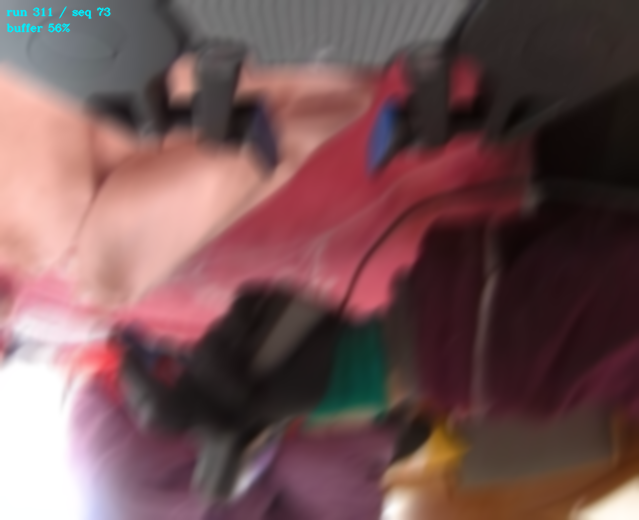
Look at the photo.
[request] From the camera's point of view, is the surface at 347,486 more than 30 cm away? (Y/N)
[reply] Y.
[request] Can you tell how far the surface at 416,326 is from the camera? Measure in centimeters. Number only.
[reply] 20.8
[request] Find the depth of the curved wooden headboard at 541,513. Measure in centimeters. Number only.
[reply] 72.9
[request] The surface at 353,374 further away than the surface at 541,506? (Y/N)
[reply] N.
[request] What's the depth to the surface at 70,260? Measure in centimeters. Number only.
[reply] 28.3
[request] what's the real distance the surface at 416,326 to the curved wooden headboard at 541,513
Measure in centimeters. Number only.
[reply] 111.7
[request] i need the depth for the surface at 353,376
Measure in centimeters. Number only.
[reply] 21.7
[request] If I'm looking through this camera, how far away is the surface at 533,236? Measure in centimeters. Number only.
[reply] 19.2
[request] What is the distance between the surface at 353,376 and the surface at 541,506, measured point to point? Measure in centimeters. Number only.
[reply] 110.0
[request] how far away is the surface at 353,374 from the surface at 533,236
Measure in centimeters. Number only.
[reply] 14.3
